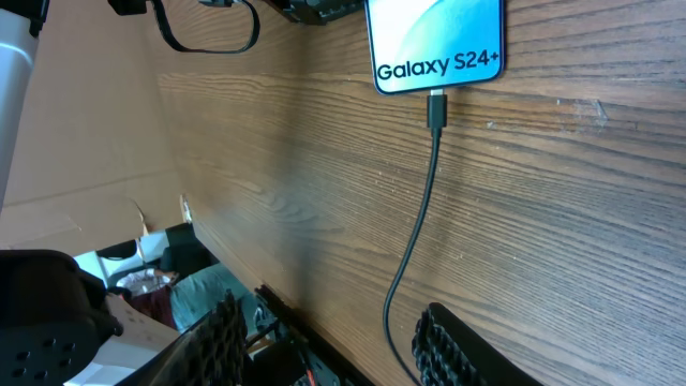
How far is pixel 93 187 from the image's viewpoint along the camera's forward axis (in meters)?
0.767

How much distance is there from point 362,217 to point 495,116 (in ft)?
0.559

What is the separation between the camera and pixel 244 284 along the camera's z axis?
728mm

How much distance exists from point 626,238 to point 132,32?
2.904 ft

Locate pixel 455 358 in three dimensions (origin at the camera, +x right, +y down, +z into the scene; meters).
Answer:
(0.024, 0.034, 0.071)

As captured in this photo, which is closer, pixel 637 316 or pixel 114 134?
pixel 637 316

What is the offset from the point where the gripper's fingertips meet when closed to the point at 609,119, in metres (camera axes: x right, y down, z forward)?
(0.136, -0.071, 0.079)

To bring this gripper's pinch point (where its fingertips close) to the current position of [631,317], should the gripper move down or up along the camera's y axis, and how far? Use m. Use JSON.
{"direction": "down", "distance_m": 0.035}

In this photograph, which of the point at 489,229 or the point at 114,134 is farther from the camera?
the point at 114,134

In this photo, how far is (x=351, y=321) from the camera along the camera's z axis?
433 millimetres

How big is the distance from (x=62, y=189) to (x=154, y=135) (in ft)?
0.707

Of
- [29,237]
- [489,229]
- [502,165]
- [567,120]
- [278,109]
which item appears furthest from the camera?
[29,237]

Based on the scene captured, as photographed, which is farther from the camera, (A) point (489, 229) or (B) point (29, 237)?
(B) point (29, 237)

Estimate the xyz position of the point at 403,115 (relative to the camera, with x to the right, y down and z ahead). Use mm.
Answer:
(50, -60, 274)

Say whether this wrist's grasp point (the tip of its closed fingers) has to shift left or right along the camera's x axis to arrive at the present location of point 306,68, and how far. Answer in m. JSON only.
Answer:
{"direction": "left", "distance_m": 0.034}

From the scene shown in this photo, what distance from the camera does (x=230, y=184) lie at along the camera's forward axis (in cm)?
61.9

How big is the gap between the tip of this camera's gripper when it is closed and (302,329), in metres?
0.470

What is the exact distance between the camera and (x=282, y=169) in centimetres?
45.5

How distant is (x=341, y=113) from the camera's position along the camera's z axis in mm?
331

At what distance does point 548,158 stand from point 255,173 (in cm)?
40.6

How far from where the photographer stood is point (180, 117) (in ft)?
2.433

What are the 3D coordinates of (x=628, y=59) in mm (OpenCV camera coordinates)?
(135, -62, 161)

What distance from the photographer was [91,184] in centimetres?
76.3

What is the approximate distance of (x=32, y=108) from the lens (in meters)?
0.670

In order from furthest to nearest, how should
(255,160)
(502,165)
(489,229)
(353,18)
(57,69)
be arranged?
(57,69), (255,160), (353,18), (489,229), (502,165)

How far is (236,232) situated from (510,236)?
0.543 metres

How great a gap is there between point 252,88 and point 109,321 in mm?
307
